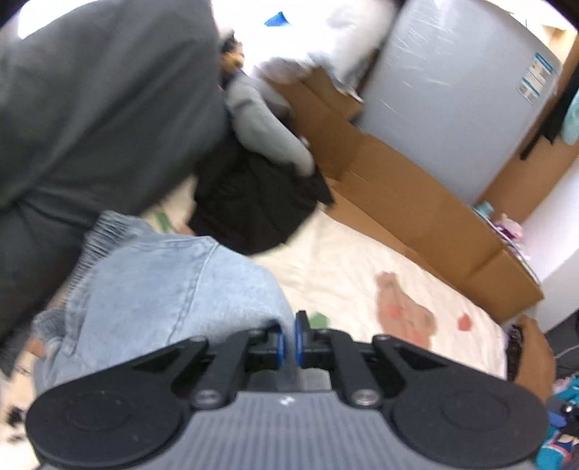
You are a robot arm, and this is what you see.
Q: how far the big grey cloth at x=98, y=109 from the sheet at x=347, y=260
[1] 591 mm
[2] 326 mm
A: 1
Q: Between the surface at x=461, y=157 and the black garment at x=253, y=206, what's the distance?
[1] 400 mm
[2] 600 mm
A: 2
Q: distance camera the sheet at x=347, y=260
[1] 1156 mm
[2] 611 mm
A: 2
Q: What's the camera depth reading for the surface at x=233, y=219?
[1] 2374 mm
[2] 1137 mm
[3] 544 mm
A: 3
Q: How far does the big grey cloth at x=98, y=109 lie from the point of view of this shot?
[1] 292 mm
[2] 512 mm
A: 1
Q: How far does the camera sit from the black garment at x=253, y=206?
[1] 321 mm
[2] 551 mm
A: 2
